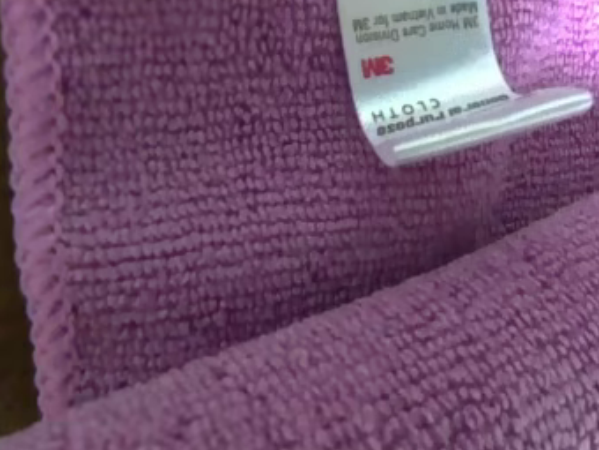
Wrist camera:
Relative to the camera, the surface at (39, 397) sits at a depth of 3.0 in.
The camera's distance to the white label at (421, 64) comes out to 3.6 in.
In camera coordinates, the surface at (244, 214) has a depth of 3.3 in.
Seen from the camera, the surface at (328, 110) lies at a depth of 3.4 in.
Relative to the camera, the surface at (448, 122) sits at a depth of 3.6 in.
